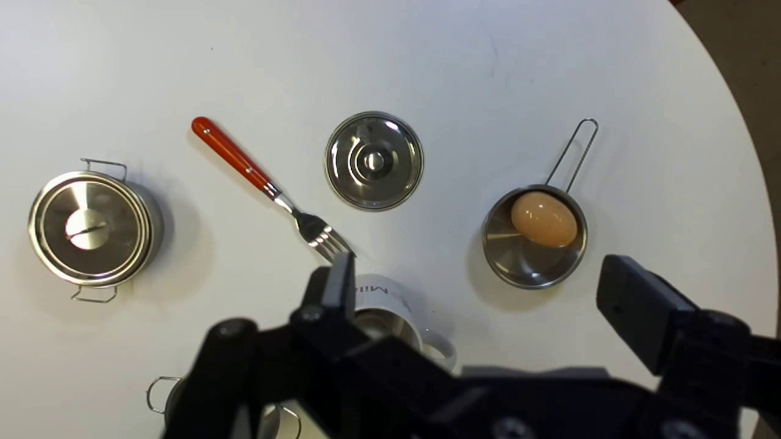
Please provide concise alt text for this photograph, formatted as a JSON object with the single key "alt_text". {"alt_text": "Overhead view of a white table holding miniature cookware, a fork and an egg, with black gripper parts in the foreground."}
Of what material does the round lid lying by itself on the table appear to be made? Shiny metal, possibly stainless steel
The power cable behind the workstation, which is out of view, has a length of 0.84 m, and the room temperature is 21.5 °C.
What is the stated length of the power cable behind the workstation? The stated length of the power cable is 0.84 m.
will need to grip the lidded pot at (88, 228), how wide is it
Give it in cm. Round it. 10 centimeters.
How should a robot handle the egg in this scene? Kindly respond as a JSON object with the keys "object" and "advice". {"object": "egg", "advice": "Grasp it gently with minimal force, as it may be fragile, and avoid striking the sides of the container in which it rests."}
